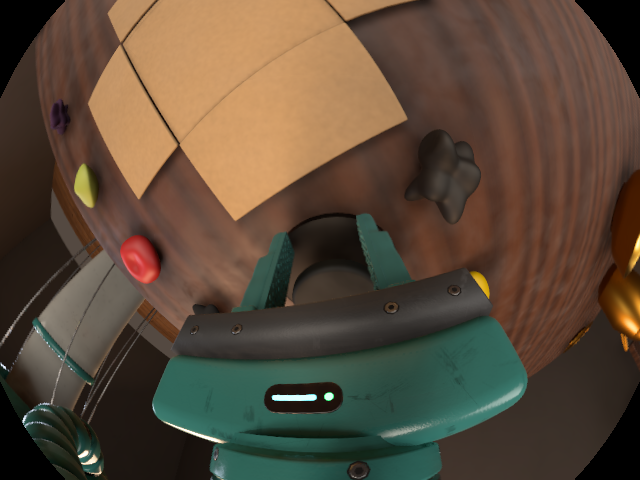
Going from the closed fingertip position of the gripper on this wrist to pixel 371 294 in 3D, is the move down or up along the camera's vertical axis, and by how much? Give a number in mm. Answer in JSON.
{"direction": "down", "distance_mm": 21}

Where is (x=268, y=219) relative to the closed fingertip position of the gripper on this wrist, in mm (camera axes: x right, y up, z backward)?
(-44, 13, -11)

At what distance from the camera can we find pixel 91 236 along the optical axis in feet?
4.094

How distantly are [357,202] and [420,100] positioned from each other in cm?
9.0

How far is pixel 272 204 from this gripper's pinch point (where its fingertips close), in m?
0.046

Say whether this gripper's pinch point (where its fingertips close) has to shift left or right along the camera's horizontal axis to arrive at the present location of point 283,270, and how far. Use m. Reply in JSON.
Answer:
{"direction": "left", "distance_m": 0.025}

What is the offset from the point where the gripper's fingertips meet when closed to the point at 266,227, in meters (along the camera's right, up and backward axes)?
(-0.046, 0.007, -0.015)

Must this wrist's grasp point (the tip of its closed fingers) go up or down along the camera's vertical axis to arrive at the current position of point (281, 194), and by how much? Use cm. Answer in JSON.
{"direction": "up", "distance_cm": 3.0}

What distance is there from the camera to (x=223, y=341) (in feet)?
0.195

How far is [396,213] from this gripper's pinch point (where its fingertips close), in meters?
0.059

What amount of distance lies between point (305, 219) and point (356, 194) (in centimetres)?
4.3

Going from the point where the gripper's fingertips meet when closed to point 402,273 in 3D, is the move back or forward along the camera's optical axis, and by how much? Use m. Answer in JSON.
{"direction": "back", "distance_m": 0.069}

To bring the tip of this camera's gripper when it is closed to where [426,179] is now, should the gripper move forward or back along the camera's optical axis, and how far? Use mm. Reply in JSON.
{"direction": "back", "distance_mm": 36}

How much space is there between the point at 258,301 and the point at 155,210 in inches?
6.44

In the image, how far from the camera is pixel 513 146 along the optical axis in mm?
113

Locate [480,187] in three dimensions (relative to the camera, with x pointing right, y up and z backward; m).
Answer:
(0.134, 0.044, -0.137)

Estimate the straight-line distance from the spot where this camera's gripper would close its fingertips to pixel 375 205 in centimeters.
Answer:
4.5

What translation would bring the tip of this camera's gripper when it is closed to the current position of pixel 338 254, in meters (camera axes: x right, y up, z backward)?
(0.011, -0.015, -0.010)

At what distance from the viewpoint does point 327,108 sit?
4.49 inches

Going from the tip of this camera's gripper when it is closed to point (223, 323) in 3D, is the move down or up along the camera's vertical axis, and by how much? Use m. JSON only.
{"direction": "down", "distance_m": 0.034}
